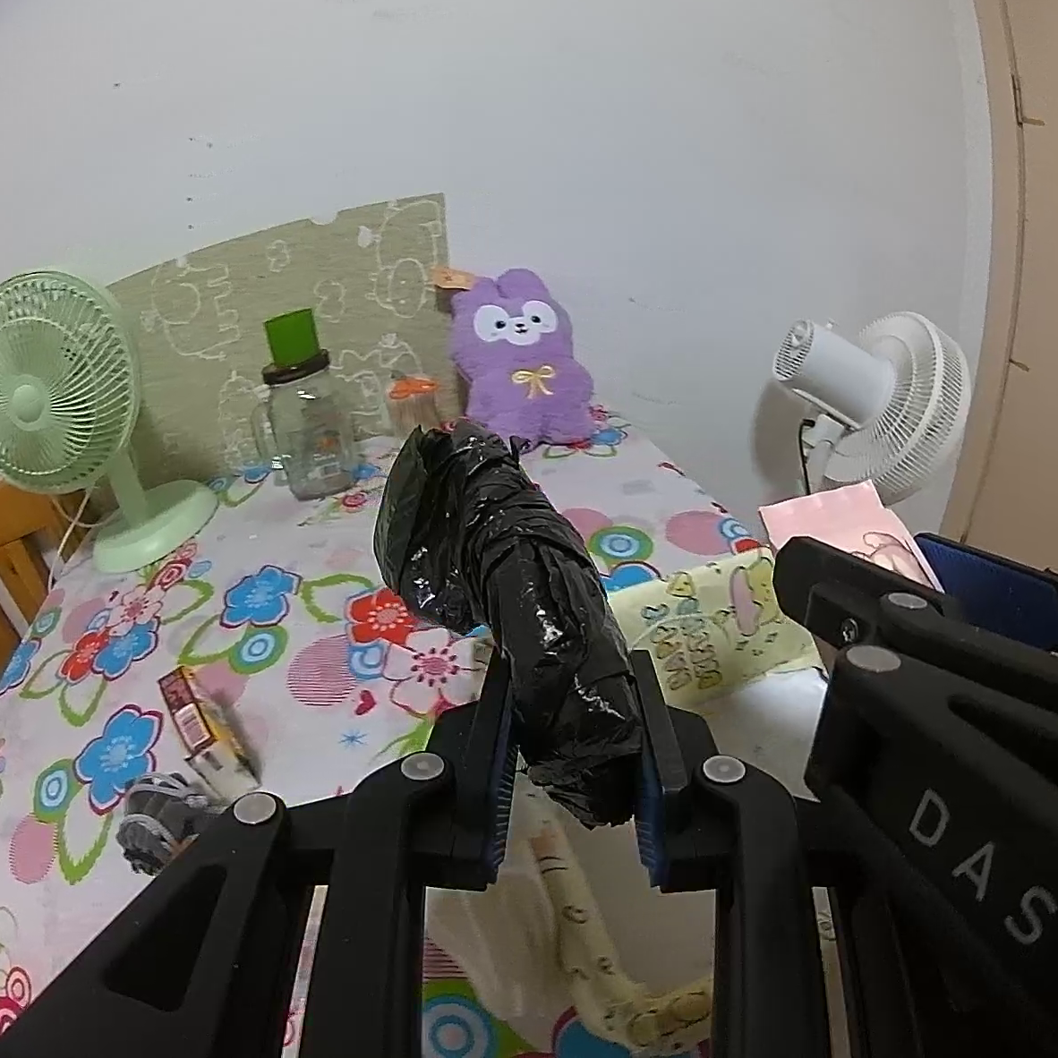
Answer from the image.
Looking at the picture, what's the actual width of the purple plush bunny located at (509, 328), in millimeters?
115 mm
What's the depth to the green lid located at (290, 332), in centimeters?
44.9 cm
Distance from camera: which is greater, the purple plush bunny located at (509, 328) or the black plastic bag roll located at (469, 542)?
the purple plush bunny
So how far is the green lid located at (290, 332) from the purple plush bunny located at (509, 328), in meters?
0.224 m
